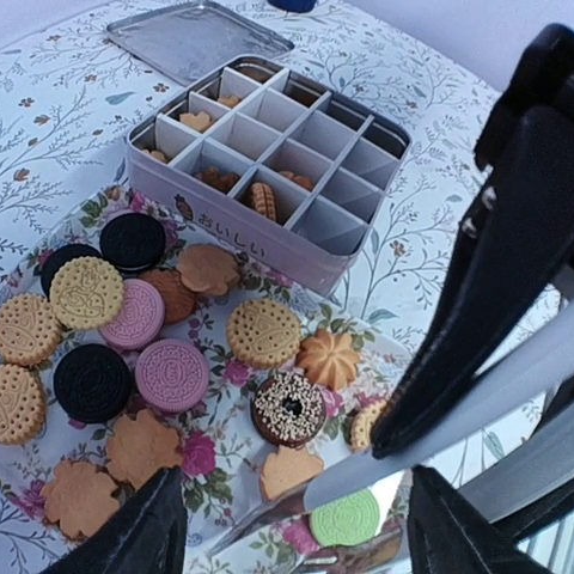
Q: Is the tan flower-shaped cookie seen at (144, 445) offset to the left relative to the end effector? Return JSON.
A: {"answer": true}
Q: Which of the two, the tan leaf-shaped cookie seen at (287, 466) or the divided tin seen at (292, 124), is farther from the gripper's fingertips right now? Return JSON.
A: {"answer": "divided tin"}
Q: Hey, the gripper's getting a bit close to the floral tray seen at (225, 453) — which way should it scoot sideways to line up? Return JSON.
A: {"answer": "left"}
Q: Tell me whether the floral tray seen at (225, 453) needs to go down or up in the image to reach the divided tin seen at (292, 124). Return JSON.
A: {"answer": "up"}
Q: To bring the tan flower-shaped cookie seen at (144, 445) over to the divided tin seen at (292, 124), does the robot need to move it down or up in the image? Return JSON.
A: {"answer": "up"}
